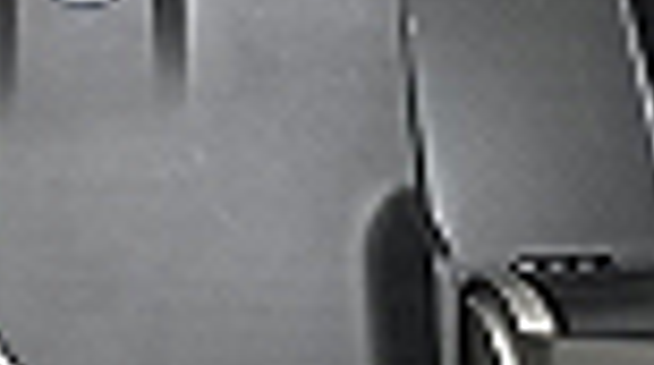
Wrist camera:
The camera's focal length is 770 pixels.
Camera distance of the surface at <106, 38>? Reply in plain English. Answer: Close to 0.433m.
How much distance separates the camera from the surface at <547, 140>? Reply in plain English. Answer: Roughly 0.504m from the viewpoint.
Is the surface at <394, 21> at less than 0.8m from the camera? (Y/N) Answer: Y.
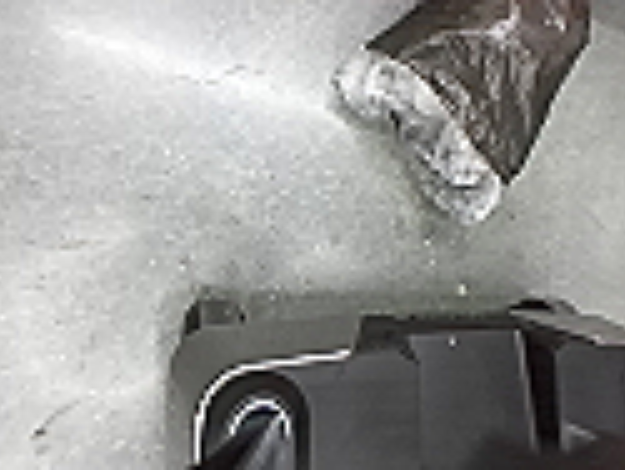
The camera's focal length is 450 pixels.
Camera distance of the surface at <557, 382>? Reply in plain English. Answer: Close to 0.555m.
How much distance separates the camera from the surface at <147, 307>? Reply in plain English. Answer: Roughly 0.685m from the viewpoint.
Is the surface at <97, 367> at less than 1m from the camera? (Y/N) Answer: Y.
